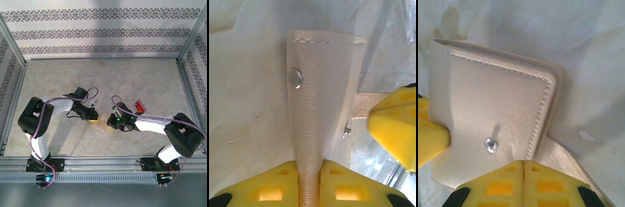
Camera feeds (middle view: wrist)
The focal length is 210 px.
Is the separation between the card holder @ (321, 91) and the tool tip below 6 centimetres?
yes

